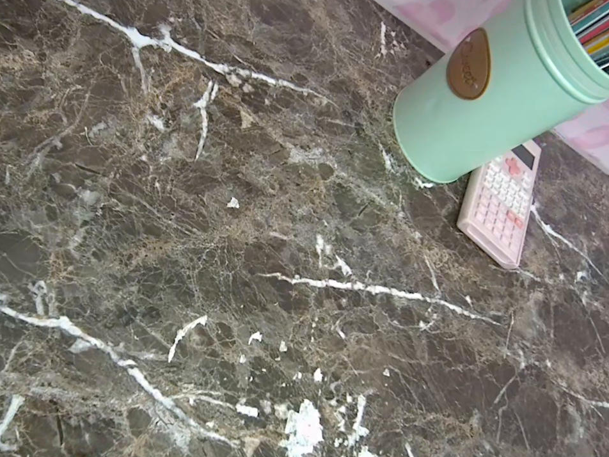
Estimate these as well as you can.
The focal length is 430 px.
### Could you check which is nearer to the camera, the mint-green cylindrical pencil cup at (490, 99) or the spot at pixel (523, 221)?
the mint-green cylindrical pencil cup at (490, 99)

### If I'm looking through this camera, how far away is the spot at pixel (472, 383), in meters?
approx. 0.431 m

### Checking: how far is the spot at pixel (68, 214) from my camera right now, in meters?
approx. 0.272 m

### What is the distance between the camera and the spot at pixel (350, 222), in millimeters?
approx. 409 mm

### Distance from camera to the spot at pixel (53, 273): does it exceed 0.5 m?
no

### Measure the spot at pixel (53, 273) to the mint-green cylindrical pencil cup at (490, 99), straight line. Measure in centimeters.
approx. 36.5 cm

